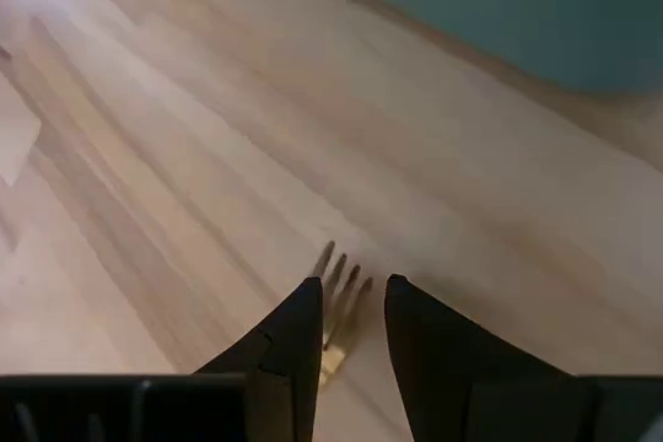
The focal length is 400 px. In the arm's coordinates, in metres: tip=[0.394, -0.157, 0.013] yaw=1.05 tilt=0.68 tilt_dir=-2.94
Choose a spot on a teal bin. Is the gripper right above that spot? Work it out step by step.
Teal bin: pixel (597, 44)
Spot straight below the gripper: (372, 289)
Offset right in the picture ≈ 0.060 m
Offset up in the picture ≈ 0.060 m
Picture right, in the arm's axes = (cos(yaw), sin(yaw)) = (cos(1.05), sin(1.05)) = (0.498, 0.867)
Picture up, in the arm's axes = (-sin(yaw), cos(yaw)) = (-0.867, 0.498)
Move = offset right * picture right + offset up * picture up = 0.060 * (0.498, 0.867) + 0.060 * (-0.867, 0.498) = (-0.022, 0.082) m
Target = tip + move = (0.394, -0.157) + (-0.022, 0.082) = (0.372, -0.075) m
Length of the move = sqrt((-0.022)^2 + 0.082^2) = 0.085 m
Lined up (within 0.02 m)? 0.085 >= 0.02, so no
